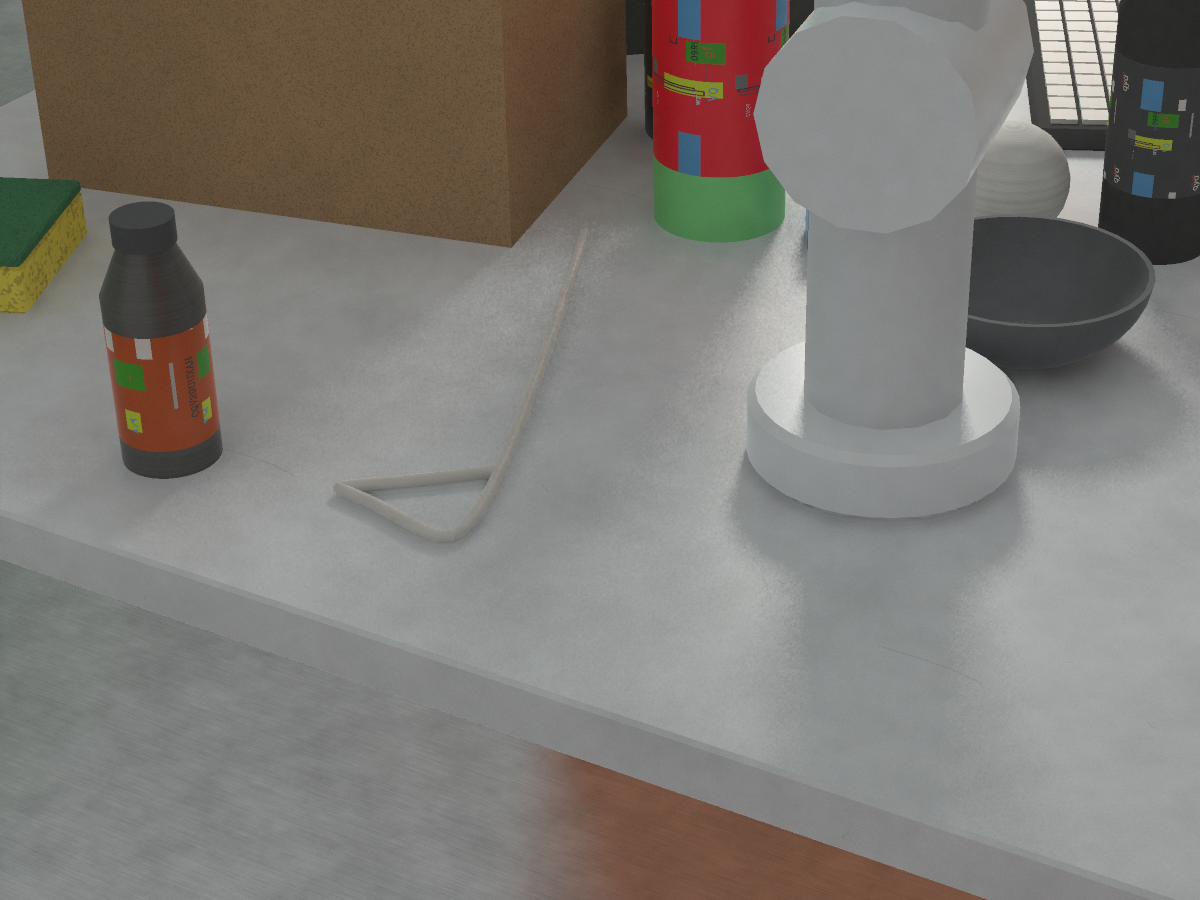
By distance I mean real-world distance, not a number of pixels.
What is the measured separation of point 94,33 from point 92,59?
0.02 m

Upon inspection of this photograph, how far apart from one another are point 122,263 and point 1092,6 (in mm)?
788

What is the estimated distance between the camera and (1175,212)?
129.1cm

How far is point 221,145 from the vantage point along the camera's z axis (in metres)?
1.38

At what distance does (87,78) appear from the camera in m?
1.38

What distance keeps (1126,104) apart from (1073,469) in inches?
9.95

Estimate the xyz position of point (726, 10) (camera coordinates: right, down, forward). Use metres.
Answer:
(0.068, -0.236, 1.272)

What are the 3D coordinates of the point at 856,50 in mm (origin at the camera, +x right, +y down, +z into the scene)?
(106, -166, 984)

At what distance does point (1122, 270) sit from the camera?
123.5 centimetres

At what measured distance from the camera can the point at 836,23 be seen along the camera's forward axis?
98.2cm

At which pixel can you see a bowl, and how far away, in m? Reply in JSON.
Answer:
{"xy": [1051, 290], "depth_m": 1.260}

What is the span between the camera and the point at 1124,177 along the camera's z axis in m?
1.29

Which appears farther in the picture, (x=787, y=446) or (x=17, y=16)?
(x=17, y=16)

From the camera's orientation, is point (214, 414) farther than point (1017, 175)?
No

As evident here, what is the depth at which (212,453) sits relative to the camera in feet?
3.74

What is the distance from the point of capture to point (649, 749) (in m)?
0.96

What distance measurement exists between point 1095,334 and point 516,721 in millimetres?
368
